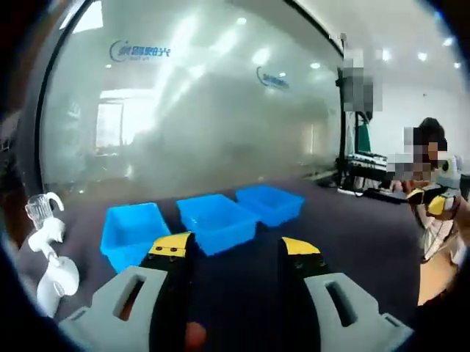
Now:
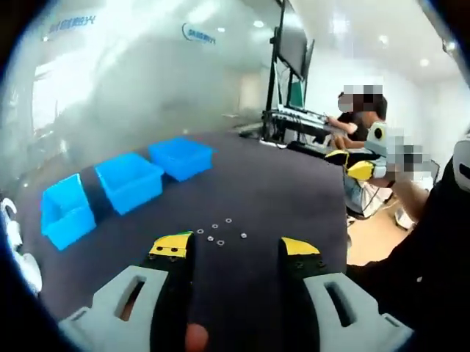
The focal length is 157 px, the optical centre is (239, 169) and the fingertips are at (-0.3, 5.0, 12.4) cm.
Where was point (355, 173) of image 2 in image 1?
[433, 209]
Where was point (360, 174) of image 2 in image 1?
[436, 210]
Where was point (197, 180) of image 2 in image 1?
[285, 227]
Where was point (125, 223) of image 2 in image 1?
[211, 266]
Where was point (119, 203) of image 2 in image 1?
[207, 245]
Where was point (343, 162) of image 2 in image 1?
[419, 201]
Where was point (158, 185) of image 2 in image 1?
[251, 231]
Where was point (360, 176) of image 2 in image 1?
[436, 211]
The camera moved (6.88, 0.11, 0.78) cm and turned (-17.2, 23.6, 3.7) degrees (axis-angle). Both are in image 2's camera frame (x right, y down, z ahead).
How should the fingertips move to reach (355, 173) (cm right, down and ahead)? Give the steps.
Match in image 1: (433, 209)
Lens distortion: too large to triangulate
Depth ≈ 18.0 cm
Right of the camera ≈ 16.8 cm
Down from the camera ≈ 0.6 cm
From the fingertips = (right, down, depth) - fingertips = (16.8, 0.6, 18.0) - (-0.3, 5.0, 12.4) = (17.1, -4.4, 5.6) cm
Would the fingertips close on that exact spot? no
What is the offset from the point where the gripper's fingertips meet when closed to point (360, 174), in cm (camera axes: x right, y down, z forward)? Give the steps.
Match in image 1: (436, 210)
Lens distortion: too large to triangulate
Depth ≈ 18.1 cm
Right of the camera ≈ 17.9 cm
Down from the camera ≈ 0.8 cm
From the fingertips = (right, down, depth) - fingertips = (17.9, 0.8, 18.1) - (-0.3, 5.0, 12.4) = (18.2, -4.2, 5.7) cm
Would the fingertips close on that exact spot? no
